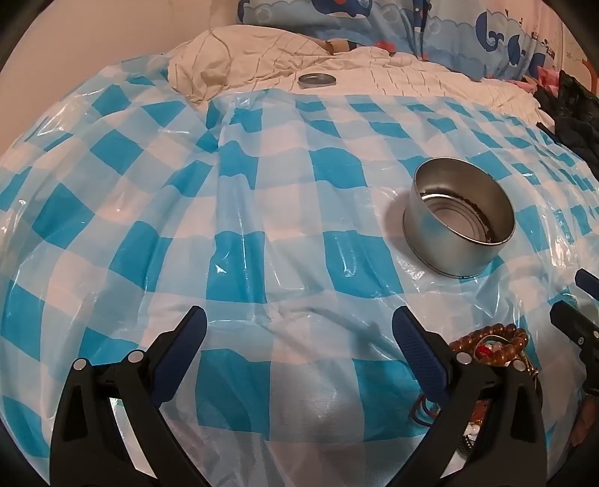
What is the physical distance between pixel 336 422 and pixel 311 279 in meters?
0.10

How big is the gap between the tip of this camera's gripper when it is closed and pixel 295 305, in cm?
2.3

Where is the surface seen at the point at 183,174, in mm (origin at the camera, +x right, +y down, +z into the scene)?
(-134, -82, 239)

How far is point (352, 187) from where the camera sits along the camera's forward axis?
215 millimetres

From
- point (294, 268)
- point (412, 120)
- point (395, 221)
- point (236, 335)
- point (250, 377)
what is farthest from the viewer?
point (412, 120)

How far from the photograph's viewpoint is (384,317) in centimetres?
14.1

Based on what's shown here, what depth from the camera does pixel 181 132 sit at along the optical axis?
274mm

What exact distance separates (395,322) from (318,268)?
7.2cm

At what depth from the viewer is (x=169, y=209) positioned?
0.21 m

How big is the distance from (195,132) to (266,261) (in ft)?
0.82

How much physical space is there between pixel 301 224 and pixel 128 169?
211 millimetres

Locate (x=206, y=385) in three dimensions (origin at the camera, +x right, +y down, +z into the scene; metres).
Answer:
(-0.057, 0.089, 0.117)

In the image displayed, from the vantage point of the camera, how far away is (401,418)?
90 mm

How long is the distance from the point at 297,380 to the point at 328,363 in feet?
0.07

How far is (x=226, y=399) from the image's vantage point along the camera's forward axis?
112mm

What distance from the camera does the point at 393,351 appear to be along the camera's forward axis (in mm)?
125

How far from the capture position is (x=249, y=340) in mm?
141

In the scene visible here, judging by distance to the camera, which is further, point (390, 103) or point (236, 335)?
point (390, 103)

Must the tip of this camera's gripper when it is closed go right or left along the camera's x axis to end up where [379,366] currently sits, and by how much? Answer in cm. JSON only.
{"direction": "right", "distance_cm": 5.0}

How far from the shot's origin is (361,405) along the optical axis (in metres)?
0.10

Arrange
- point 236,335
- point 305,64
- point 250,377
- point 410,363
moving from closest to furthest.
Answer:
point 410,363, point 250,377, point 236,335, point 305,64

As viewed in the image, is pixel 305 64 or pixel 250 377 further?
pixel 305 64

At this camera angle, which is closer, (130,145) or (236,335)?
(236,335)

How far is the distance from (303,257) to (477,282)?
0.15m

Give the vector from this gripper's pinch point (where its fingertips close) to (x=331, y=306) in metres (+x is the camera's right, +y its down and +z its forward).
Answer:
(0.022, 0.006, 0.016)

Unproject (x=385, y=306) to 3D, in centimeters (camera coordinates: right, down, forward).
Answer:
(6.1, 4.3, 14.7)

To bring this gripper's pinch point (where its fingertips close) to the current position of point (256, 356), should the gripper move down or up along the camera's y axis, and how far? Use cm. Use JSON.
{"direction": "down", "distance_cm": 3.6}
